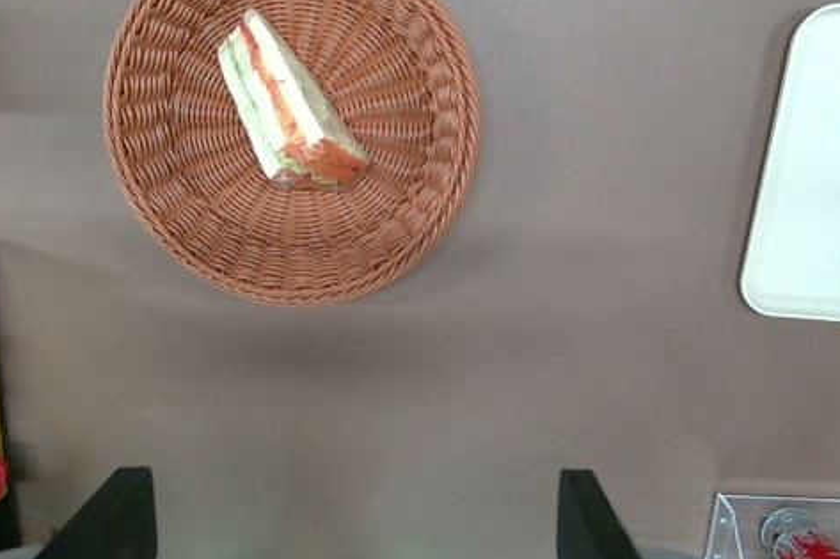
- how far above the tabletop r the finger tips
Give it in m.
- 0.450 m
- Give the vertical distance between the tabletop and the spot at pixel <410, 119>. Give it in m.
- 0.017 m
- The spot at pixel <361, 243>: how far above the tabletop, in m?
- 0.025 m
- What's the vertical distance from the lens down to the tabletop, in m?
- 0.595 m
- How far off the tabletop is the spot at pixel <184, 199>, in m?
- 0.022 m
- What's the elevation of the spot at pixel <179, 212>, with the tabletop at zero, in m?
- 0.032 m
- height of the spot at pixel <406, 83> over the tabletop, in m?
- 0.017 m
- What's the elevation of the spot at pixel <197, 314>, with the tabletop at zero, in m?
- 0.000 m
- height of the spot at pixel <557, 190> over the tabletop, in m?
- 0.000 m
